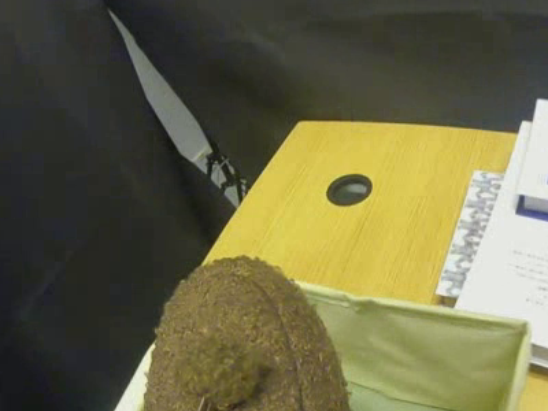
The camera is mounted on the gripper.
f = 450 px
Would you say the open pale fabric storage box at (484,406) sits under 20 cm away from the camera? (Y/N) N
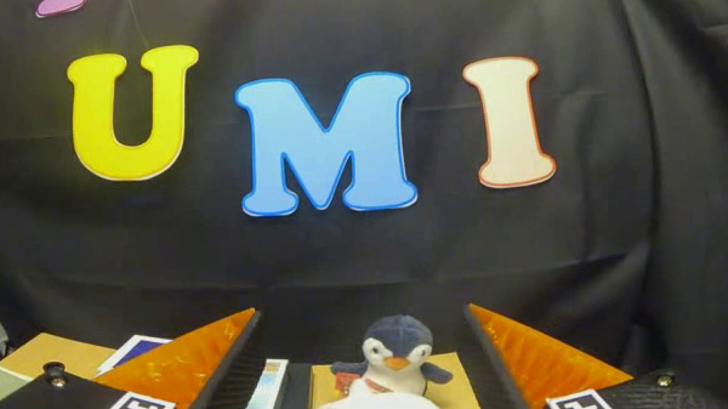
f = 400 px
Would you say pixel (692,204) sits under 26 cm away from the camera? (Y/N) N
